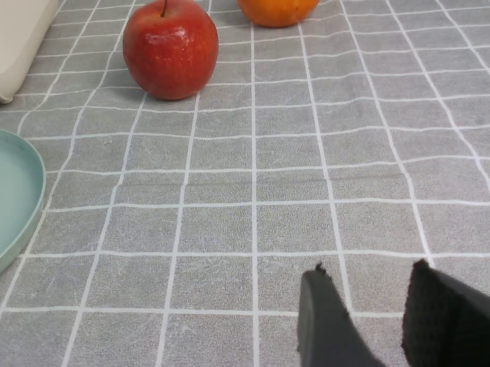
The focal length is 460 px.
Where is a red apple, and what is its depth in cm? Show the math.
Position in the image: (169, 33)
Edge pixels: (123, 49), (218, 49)
Span in pixels = 218 - 123 = 95 px
True span: about 7.7 cm
Depth = focal length * true span / span in pixels = 460 * 7.7 / 95 = 37.3 cm
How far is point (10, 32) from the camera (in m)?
0.399
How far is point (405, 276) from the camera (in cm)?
24.7
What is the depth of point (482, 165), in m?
0.299
